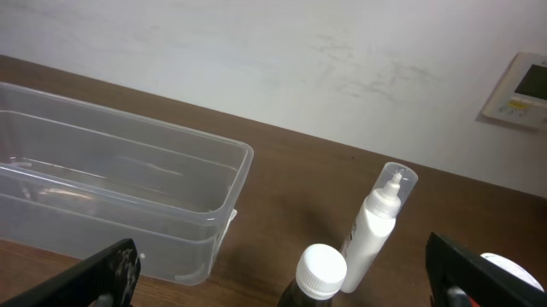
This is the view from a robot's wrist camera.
The correct sideways move for the gripper to avoid the white spray bottle is to the left.
Horizontal direction the white cap at pixel x=321, y=268 must be moved in the image to align with the gripper: left.
